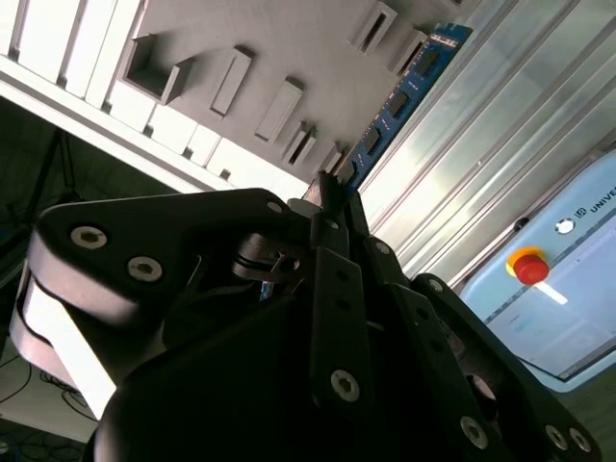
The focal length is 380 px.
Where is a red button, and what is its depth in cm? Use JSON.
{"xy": [531, 269], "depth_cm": 36.0}
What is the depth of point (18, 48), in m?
0.32
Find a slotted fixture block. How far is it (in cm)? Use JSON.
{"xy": [164, 87], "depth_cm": 30.8}
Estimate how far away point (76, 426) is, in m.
1.81
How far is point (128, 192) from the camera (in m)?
1.26
